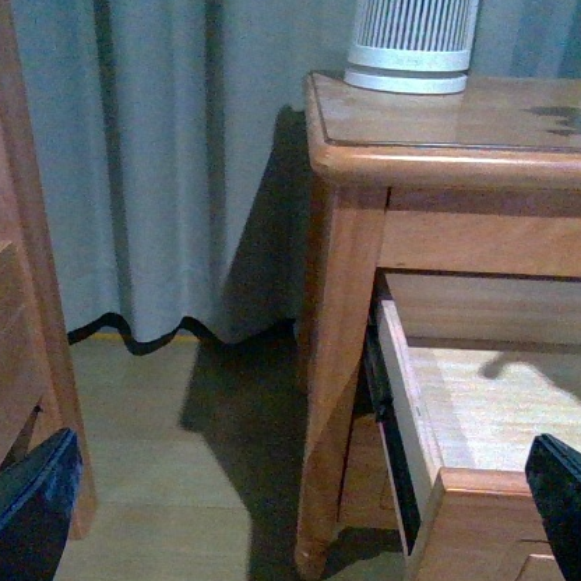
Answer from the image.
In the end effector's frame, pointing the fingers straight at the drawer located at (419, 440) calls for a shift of 7 centimetres right and 11 centimetres down.
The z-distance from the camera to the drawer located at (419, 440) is 27 centimetres.
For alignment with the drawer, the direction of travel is right.
